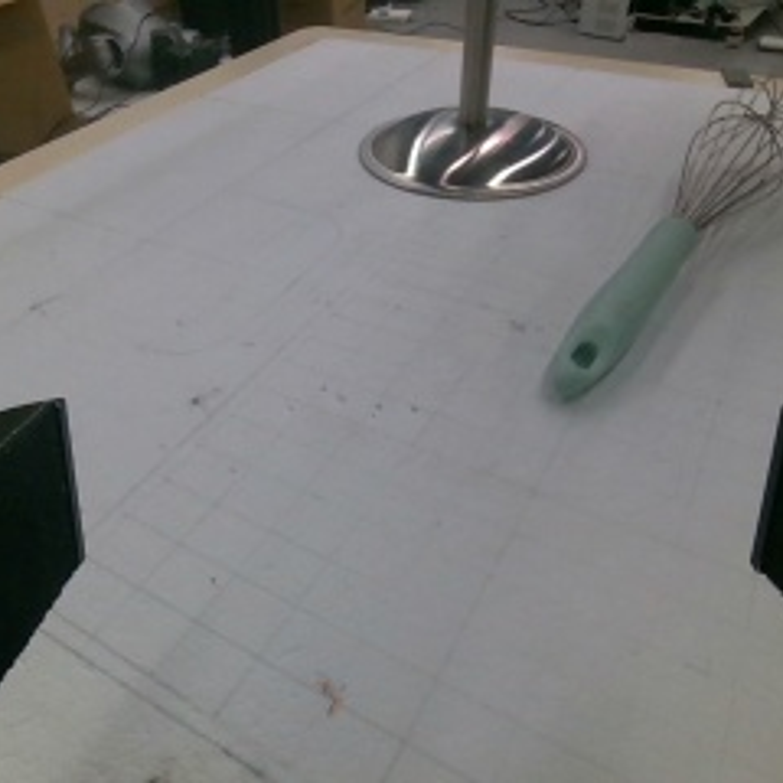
If this photo were flipped left to right, would the whisk appear to the left or right of the pale green handle? -> left
A curtain drawn sideways across the camera's view hides the pale green handle sooner than the whisk. Was it drawn from the right or left? -> left
Suppose the pale green handle and the whisk were aligned directly in front of the lens, one behind the other. Which would be hidden, the pale green handle or the whisk? -> the whisk
In image coordinates where y increases downward, which object has the smaller y value: the whisk or the pale green handle? -> the whisk
